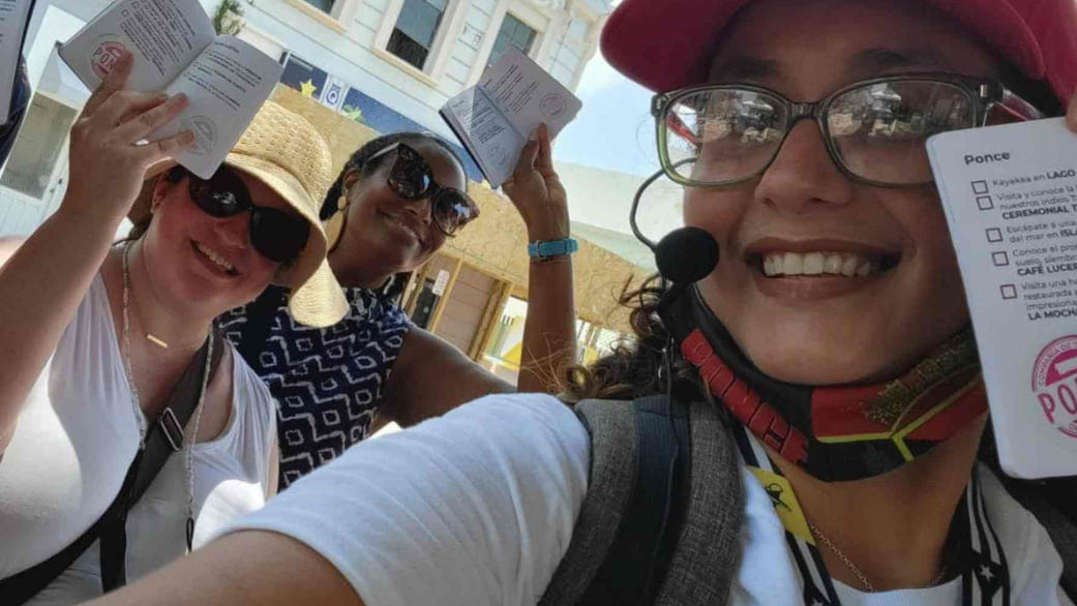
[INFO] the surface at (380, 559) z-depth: 0.458 m
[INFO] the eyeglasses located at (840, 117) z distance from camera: 0.598 m
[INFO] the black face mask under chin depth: 0.562 m
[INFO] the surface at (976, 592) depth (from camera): 0.562 m
